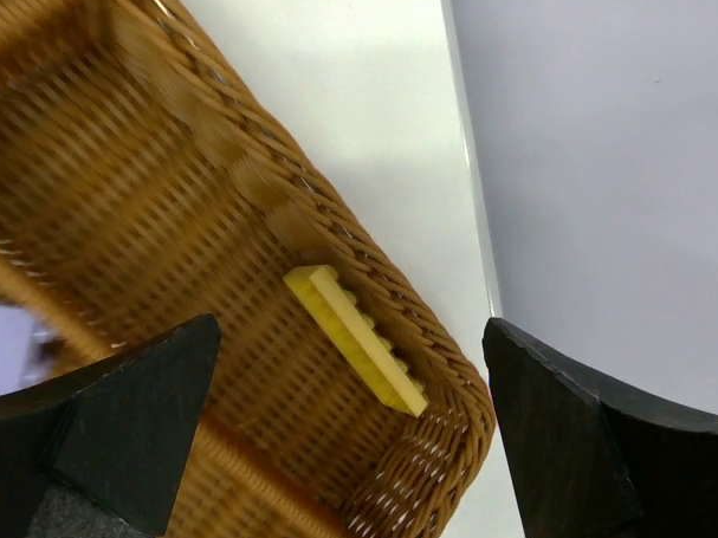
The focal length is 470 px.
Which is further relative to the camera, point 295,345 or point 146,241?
point 295,345

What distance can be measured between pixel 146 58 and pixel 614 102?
0.731ft

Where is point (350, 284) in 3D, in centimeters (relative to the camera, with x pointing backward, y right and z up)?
(-21.9, -0.4, -0.7)

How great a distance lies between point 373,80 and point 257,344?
6.12 inches

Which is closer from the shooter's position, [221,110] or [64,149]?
[221,110]

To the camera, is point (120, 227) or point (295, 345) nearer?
point (120, 227)

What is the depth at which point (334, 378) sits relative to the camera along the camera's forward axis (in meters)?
0.25

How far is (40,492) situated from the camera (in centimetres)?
7.1

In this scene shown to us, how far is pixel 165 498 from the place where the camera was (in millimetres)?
114

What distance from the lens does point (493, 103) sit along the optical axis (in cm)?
30.4

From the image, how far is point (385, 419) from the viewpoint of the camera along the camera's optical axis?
268 mm

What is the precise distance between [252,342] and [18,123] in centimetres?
13.3

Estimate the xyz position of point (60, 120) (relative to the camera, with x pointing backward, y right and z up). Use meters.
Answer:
(-0.187, -0.120, 0.060)

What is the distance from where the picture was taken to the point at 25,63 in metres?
0.17

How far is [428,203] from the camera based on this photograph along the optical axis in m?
0.28

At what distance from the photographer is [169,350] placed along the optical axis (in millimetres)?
116

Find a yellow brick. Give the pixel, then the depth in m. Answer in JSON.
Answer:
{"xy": [356, 338], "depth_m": 0.226}

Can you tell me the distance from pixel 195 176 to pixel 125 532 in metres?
0.15
